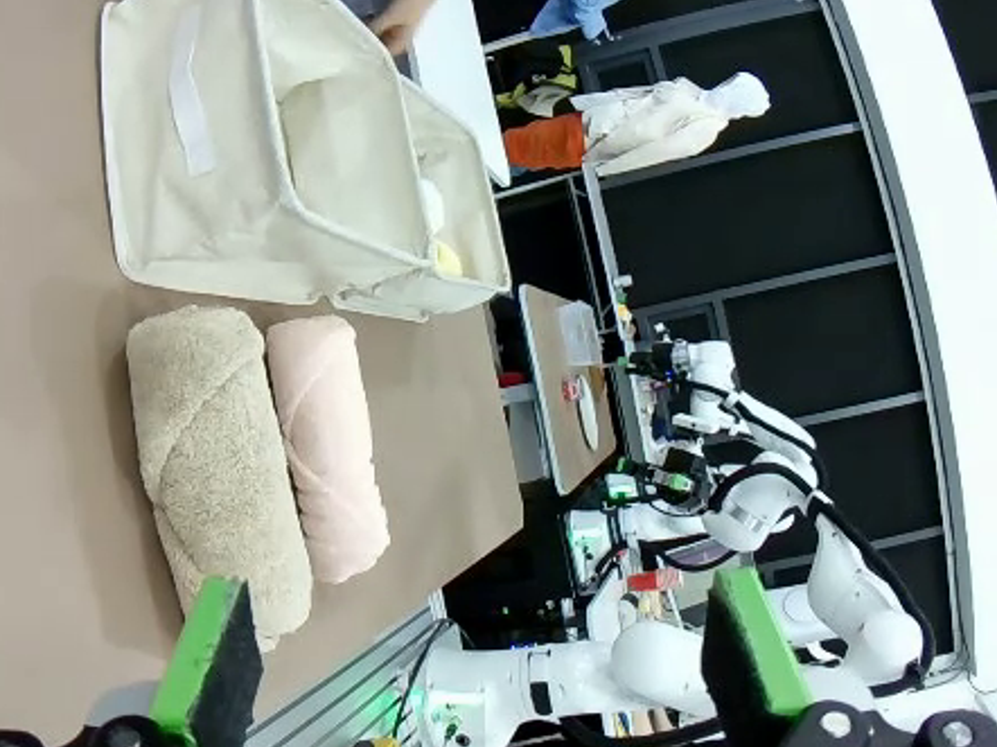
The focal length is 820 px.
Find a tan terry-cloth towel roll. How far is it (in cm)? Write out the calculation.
Location: (210, 443)
Endpoints: (150, 494), (285, 465)
Size in the image = √((285 - 150)² + (494 - 465)²) = 138 px
True size ≈ 8.6 cm
Distance = focal length · true size / size in the image = 820 · 8.6 / 138 = 51.1 cm
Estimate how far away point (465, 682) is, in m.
1.121
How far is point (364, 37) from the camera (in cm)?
69.3
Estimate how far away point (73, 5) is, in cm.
49.2
